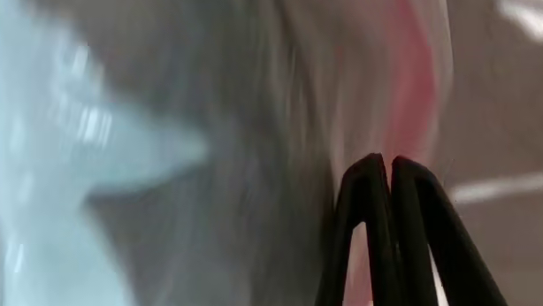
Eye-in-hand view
dist point (539,145) to point (542,167) (cm)?
The distance from point (539,145) to point (542,167) is 2cm.
how far away is point (485,73) from point (525,165)
Measure in cm.
Straight-line distance, point (525,165) to point (485,73): 7cm.
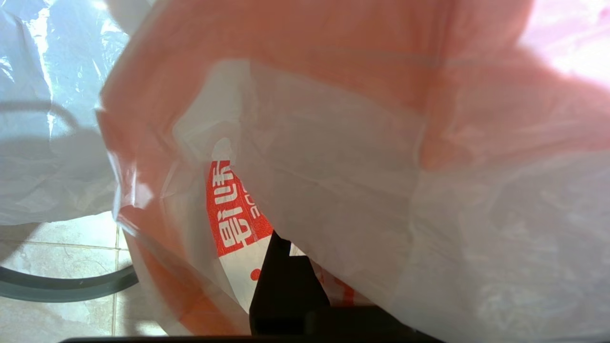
dist point (52,237) to point (71,65) (cm)?
The distance from point (52,237) to point (71,65) is 22cm.
how far away is point (106,275) from point (46,57)
Measure in cm.
Straight-line distance, point (46,57) to point (106,275): 25cm.
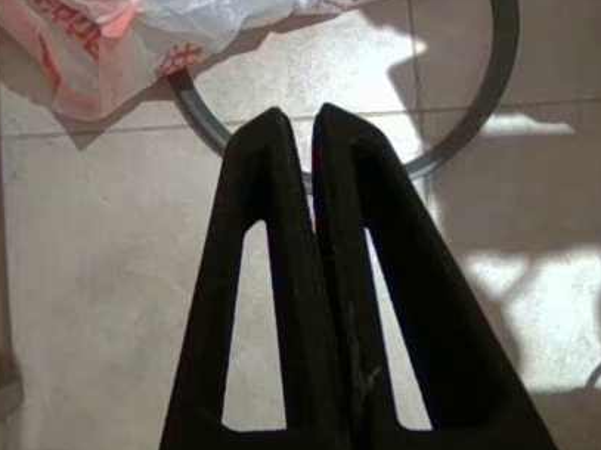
dist point (83,87) to point (594,2) (cm)?
The distance from point (83,87) to point (594,2) is 38cm.
how far away is point (454,146) from point (93,64)
Measure in cm.
Straight-line distance, point (93,64) to point (454,146): 27cm.
